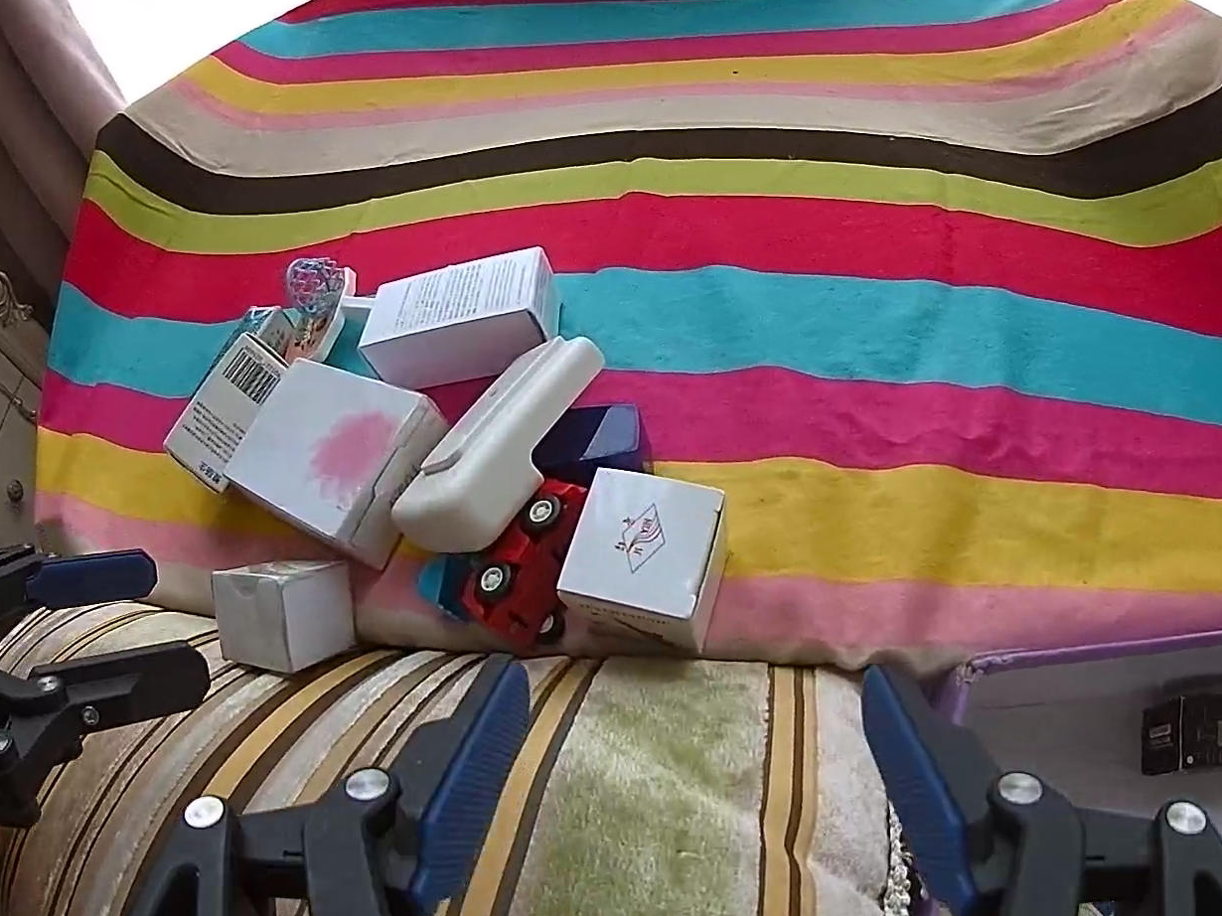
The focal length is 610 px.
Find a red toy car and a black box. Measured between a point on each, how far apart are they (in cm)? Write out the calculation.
Red toy car: pixel (508, 595), depth ≈ 17.6 cm
Black box: pixel (1192, 725), depth ≈ 21.3 cm
Gap in the image plane ≈ 31.1 cm
Depth gap = 21.3 - 17.6 = 3.7 cm
Total distance = sqrt(gap in the image plane^2 + depth gap^2) = sqrt(31.1^2 + 3.7^2) = 31.3 cm
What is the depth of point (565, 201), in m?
0.32
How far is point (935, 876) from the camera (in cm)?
6.9
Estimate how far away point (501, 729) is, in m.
0.10
